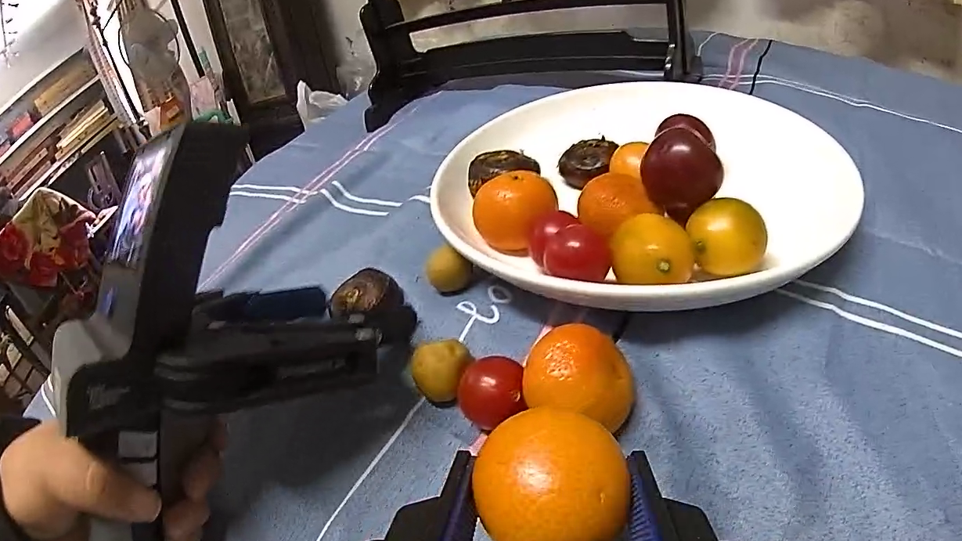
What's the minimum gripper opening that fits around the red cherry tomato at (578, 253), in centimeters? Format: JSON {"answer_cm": 2.8}
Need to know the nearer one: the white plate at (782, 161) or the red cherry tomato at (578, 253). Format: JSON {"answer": "red cherry tomato"}
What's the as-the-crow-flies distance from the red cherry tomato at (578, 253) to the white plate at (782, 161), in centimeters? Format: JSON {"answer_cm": 18.0}
